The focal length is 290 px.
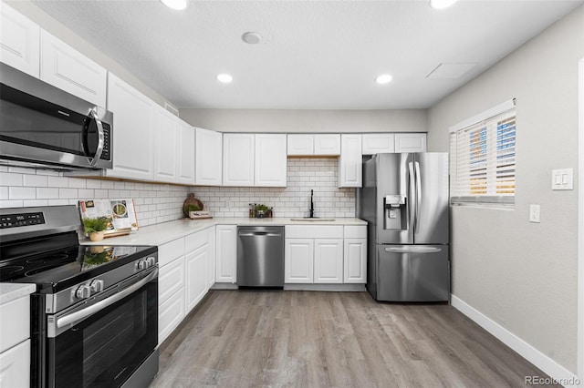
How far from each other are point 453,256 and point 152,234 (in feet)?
10.4

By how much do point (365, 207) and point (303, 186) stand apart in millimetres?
999

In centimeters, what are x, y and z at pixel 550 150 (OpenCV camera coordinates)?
(179, -30, 203)

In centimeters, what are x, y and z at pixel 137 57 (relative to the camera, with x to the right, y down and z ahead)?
(-134, -118, 253)

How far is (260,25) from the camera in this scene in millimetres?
2033

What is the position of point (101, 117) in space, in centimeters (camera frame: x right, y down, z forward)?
(-125, -50, 191)

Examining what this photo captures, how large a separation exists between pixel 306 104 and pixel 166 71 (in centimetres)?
171

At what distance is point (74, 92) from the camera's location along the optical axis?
5.77 ft

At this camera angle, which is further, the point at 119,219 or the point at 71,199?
the point at 119,219

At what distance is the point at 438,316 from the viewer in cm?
304

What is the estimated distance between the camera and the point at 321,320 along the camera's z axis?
9.54 ft

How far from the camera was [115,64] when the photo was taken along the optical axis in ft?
8.61

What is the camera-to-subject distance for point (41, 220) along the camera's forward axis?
5.75 feet

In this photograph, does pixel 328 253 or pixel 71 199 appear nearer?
pixel 71 199

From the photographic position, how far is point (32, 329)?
44.9 inches

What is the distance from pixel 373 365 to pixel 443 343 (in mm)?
752

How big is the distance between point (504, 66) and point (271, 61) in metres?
2.00

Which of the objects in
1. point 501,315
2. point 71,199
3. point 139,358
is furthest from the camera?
point 501,315

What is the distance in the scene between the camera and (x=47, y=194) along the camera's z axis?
1922mm

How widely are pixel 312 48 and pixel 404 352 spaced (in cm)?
254

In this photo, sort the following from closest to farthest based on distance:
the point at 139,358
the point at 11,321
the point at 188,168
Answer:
1. the point at 11,321
2. the point at 139,358
3. the point at 188,168

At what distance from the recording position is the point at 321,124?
4.04 meters

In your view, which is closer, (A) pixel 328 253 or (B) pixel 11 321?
(B) pixel 11 321
